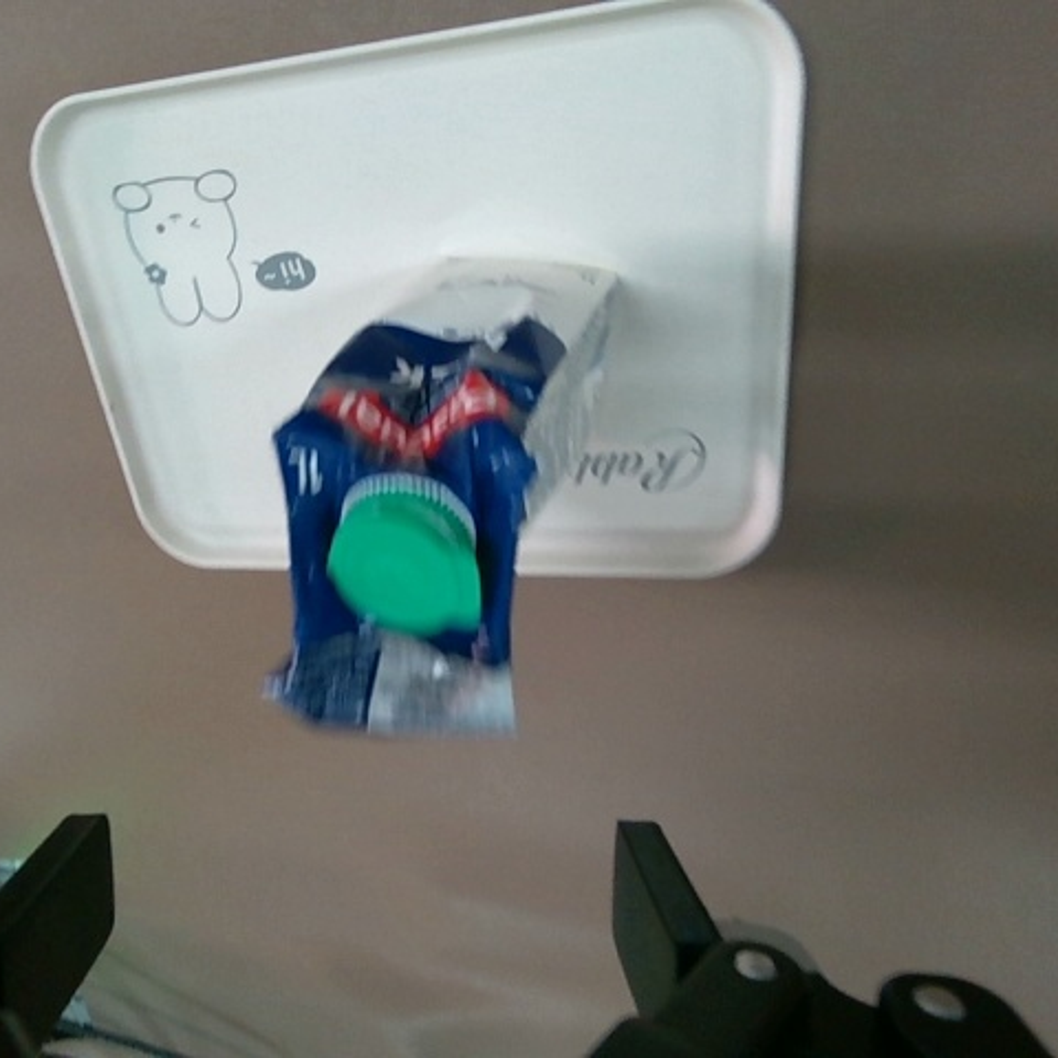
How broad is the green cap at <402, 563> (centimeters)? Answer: 3.2 cm
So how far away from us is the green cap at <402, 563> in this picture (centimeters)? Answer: 18.4 cm
